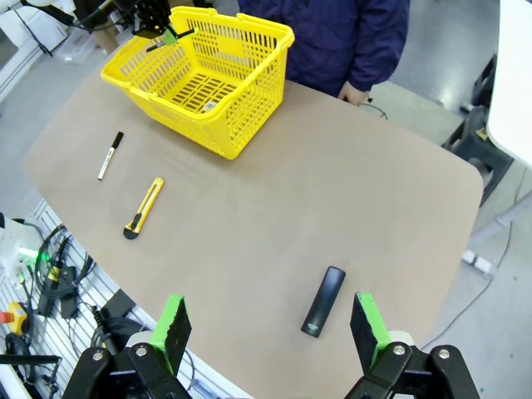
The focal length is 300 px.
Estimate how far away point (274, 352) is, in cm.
46.4
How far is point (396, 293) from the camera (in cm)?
46.9
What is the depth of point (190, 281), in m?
0.532
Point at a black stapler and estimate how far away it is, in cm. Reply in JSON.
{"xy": [323, 300], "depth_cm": 44.1}
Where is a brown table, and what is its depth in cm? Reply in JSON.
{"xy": [273, 208], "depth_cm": 56.3}
